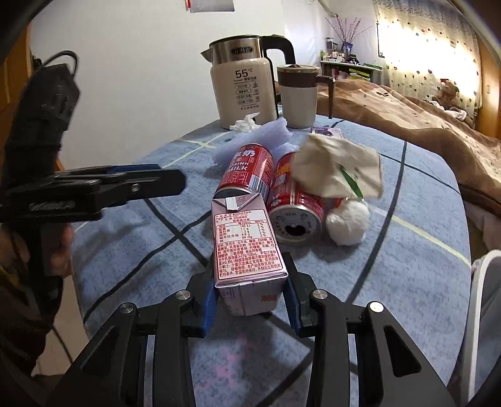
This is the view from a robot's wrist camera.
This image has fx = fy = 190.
Which sits further from the lens, the white tissue at (347, 222) or the pink carton? Tell me briefly.
The white tissue is further away.
Edge to edge, how wide is the pink carton? No need to be exact. Tell me briefly.
3 centimeters wide.
